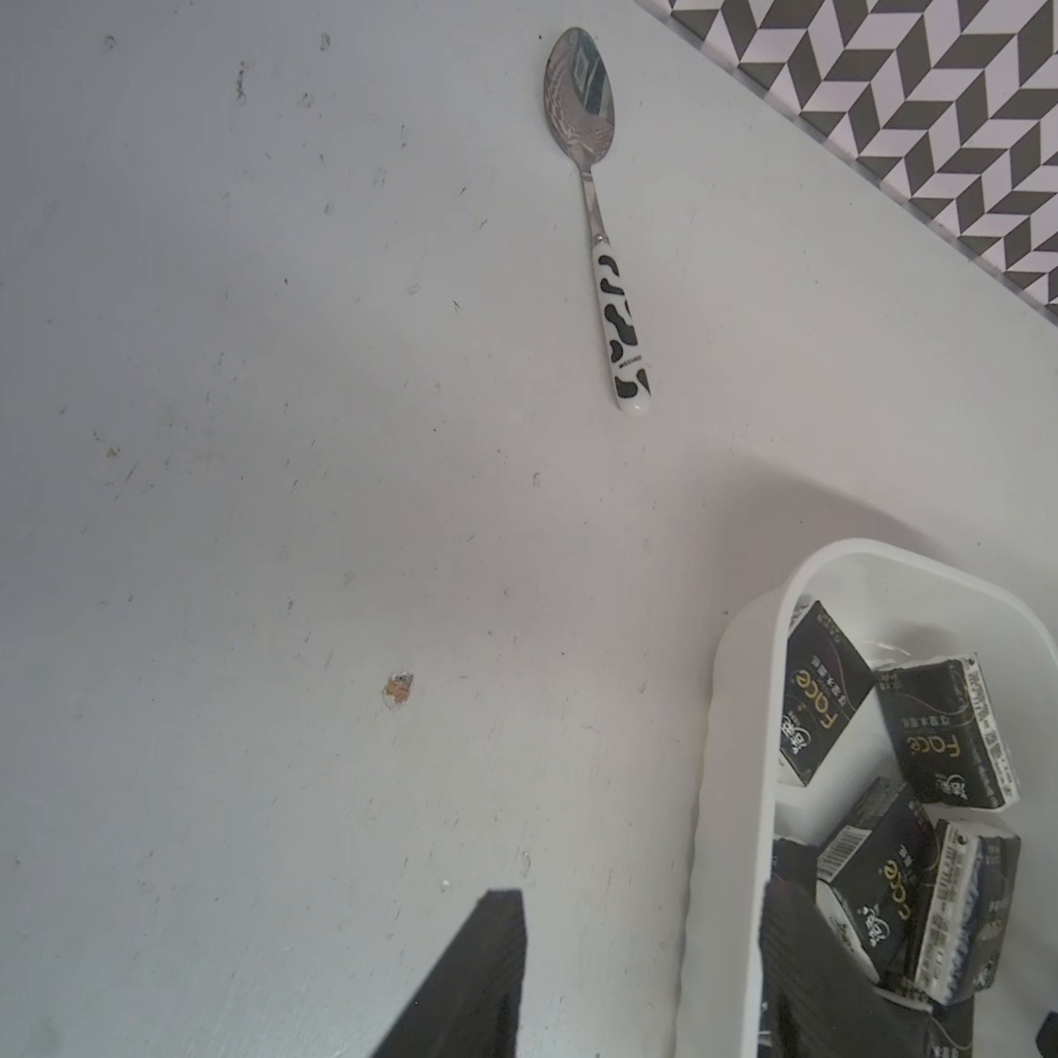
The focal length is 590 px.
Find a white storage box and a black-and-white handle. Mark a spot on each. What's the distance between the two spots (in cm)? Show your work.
White storage box: pixel (909, 607), depth ≈ 28.5 cm
Black-and-white handle: pixel (627, 361), depth ≈ 28.3 cm
Difference in the image plane ≈ 17.4 cm
Depth difference = 28.5 - 28.3 = 0.2 cm
Distance = √(difference in the image plane² + depth difference²) = √(17.4² + 0.2²) = 17.4 cm
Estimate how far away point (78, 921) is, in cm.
17.3
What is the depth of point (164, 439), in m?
0.207
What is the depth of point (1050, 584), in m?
0.401
